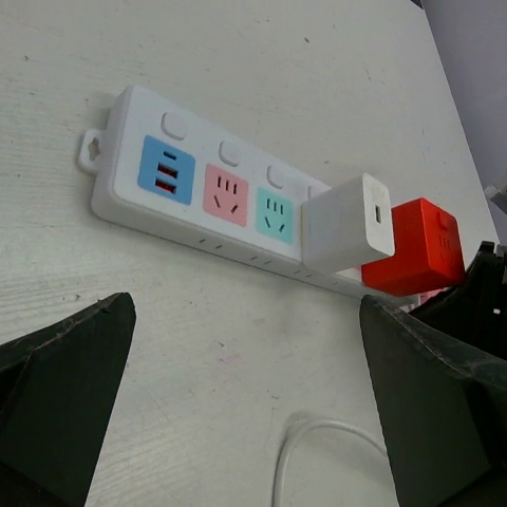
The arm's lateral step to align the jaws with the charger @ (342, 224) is 0.06 meters right.
